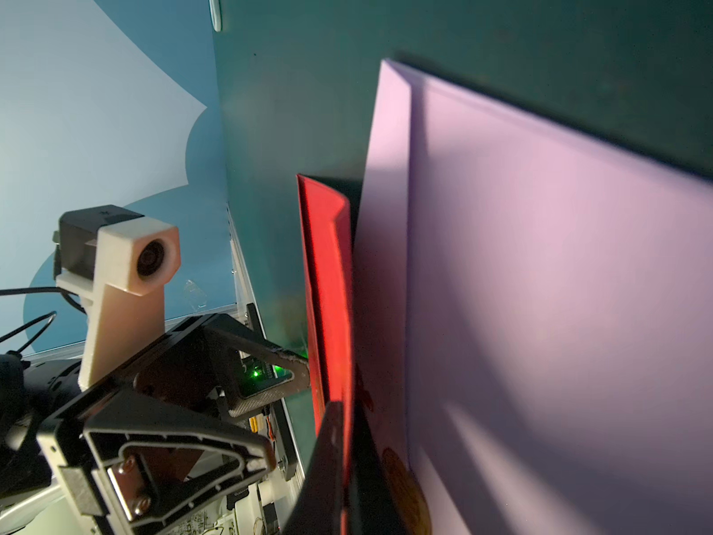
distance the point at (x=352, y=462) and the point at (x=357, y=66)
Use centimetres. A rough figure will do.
9 centimeters
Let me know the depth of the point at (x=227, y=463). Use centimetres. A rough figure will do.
14 centimeters
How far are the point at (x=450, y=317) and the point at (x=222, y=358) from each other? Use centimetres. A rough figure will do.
17 centimeters
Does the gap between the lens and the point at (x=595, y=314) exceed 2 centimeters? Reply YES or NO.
YES
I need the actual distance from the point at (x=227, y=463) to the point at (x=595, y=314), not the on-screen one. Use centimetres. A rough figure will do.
16 centimeters
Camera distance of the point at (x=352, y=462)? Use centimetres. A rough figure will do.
7 centimeters
